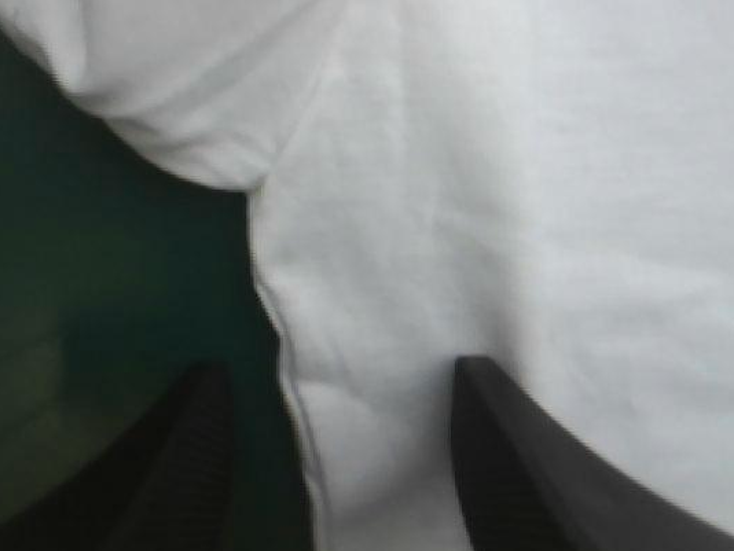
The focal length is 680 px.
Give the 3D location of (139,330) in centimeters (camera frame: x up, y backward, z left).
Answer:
(-0.9, -11.6, 3.9)

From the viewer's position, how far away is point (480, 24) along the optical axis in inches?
4.33

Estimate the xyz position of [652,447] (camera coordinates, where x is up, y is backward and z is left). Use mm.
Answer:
(-30, -125, -50)

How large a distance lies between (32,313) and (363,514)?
67mm

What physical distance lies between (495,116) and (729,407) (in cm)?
6.6

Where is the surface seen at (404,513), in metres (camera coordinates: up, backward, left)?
(-0.042, -0.125, -0.007)

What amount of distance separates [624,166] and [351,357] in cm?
5.6

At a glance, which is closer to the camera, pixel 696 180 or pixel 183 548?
pixel 183 548

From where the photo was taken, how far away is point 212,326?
0.117m

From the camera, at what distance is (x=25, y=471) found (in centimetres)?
11.8

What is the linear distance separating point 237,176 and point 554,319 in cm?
5.9

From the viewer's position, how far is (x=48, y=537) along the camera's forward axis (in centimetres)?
6.9

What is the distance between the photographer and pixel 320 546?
125mm

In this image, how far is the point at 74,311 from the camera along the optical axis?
115mm

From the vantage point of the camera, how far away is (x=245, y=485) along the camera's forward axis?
12.3 centimetres

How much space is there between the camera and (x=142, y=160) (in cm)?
11.1

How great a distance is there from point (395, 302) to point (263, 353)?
0.081 feet

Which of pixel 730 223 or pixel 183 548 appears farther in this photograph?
pixel 730 223

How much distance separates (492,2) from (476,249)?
0.134 feet

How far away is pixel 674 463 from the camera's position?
0.413 ft
